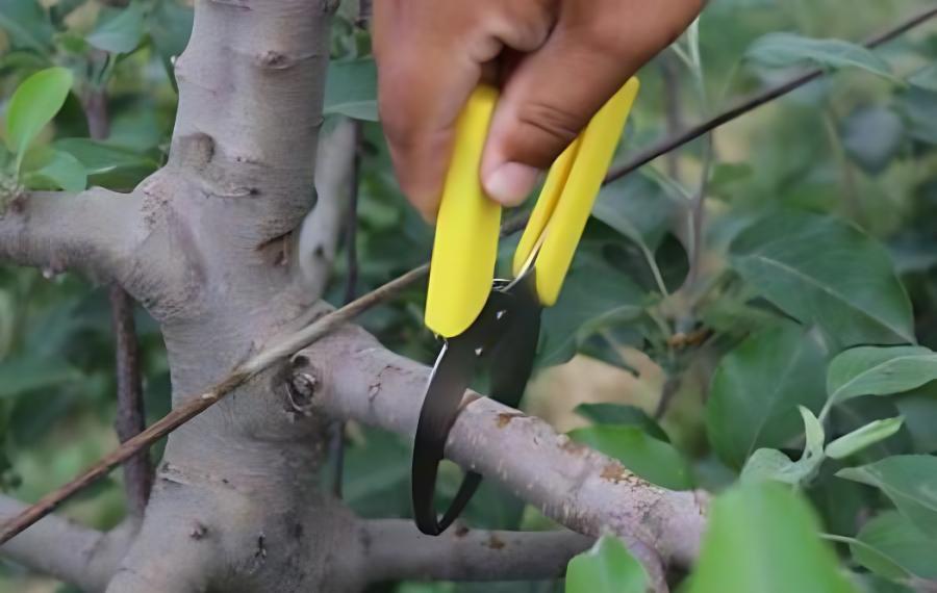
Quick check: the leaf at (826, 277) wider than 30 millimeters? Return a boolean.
True

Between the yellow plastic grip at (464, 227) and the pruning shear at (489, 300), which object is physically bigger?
Setting the pruning shear at (489, 300) against the yellow plastic grip at (464, 227), the bigger one is the pruning shear.

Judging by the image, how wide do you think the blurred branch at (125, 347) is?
In reality, the blurred branch at (125, 347) is 10 millimeters wide.

